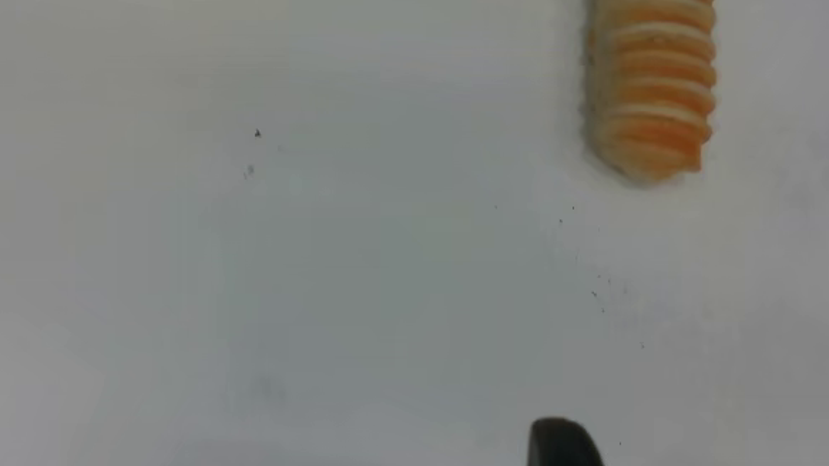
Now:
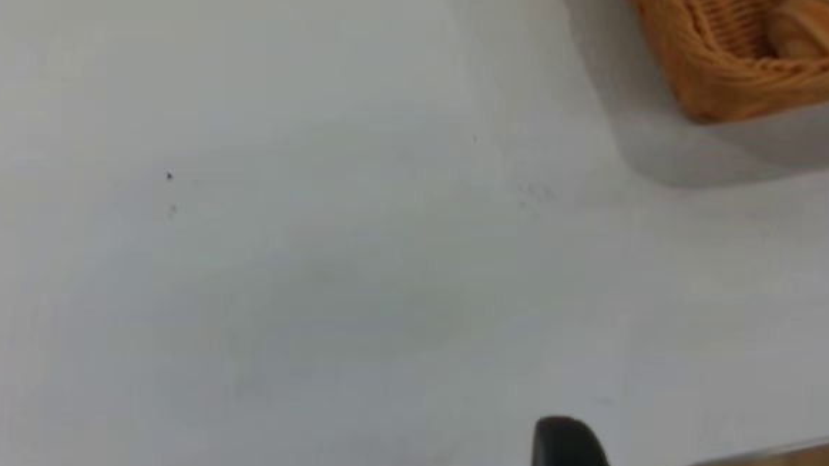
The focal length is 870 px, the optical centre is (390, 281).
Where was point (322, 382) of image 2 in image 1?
[336, 405]
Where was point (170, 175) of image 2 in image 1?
[258, 134]
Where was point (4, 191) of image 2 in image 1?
[90, 88]
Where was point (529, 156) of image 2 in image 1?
[619, 246]
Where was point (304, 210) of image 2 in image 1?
[378, 220]
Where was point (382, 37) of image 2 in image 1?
[520, 62]
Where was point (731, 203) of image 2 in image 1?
[796, 371]
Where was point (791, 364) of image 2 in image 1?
out of view
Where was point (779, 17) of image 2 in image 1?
out of view
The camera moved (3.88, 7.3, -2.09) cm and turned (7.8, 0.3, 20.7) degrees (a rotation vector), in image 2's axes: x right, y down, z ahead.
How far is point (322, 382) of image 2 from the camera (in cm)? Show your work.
Match in image 1: (336, 405)
Lens distortion: small
Without the rotation = (336, 405) rotated by (-7.8, -0.3, -20.7) degrees = (400, 539)
Shift in y = 539 − 382 = 157 px
Pixels from centre = 539 − 281 = 258 px
Depth = (focal length × move down − pixels from centre × move ahead) / shift = (870 × 7.3 − 258 × (-2.09)) / 157 = (6351 − (-539.22)) / 157 = 6890.22 / 157 = 43.9 cm
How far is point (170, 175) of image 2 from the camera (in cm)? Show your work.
Match in image 1: (258, 134)
Lens distortion: small
Without the rotation = (258, 134) rotated by (-7.8, -0.3, -20.7) degrees = (233, 307)
Shift in y = 307 − 175 = 132 px
Pixels from centre = 307 − 281 = 26 px
Depth = (focal length × move down − pixels from centre × move ahead) / shift = (870 × 7.3 − 26 × (-2.09)) / 132 = (6351 − (-54.34)) / 132 = 6405.34 / 132 = 48.5 cm
